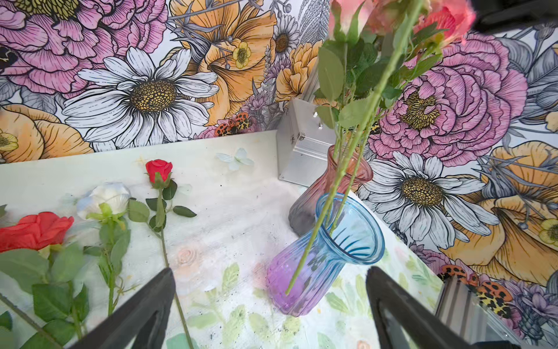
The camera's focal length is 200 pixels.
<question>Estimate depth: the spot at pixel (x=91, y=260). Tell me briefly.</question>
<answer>Seen from the camera, the spot at pixel (x=91, y=260) lies at a depth of 32.4 cm.</answer>
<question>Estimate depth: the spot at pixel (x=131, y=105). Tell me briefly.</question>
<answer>The camera sees the spot at pixel (x=131, y=105) at a depth of 47.0 cm.</answer>
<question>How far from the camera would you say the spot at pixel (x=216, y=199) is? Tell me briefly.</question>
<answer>The distance between the lens and the spot at pixel (x=216, y=199) is 49.2 cm.</answer>
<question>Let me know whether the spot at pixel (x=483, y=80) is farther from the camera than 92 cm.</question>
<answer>No.</answer>
